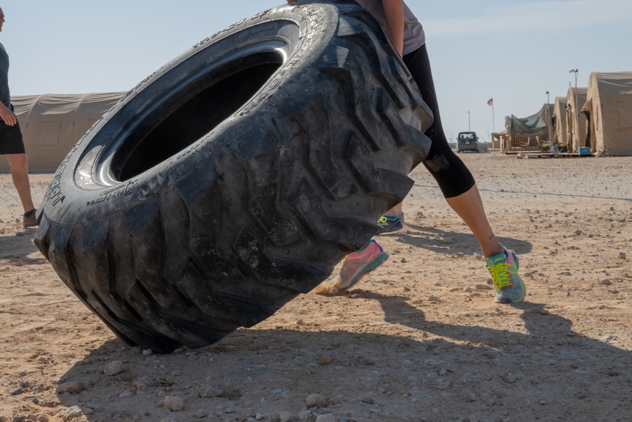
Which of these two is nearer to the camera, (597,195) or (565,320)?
(565,320)

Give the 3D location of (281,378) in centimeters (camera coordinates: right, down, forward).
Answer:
(-10, 46, 182)

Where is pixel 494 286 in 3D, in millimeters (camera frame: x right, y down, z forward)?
(755, 318, 2777)

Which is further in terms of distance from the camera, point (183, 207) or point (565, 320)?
point (565, 320)

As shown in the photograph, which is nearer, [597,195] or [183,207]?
[183,207]

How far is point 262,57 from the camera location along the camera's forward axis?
8.33 feet

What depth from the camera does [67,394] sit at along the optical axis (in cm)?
178

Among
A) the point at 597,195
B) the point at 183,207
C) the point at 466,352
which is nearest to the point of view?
the point at 183,207

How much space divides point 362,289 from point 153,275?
4.85 feet

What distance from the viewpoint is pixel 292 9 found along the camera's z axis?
2.46 metres

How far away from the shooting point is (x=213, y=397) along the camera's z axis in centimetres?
170

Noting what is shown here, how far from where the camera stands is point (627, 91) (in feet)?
62.0

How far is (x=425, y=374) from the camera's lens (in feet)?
6.01

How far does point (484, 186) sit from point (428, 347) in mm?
7286

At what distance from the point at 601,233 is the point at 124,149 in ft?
10.6

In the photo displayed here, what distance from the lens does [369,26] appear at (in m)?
2.15

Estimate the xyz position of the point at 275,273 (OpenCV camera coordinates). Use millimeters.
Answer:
(-113, 173, 1821)

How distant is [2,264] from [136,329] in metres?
2.19

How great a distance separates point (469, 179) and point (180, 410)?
1.60m

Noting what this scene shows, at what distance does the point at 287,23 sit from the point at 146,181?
94 centimetres

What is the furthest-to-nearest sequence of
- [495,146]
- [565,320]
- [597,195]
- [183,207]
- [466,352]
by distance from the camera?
[495,146] → [597,195] → [565,320] → [466,352] → [183,207]

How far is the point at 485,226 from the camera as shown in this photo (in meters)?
2.76

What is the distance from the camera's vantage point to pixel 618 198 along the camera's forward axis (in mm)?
6551
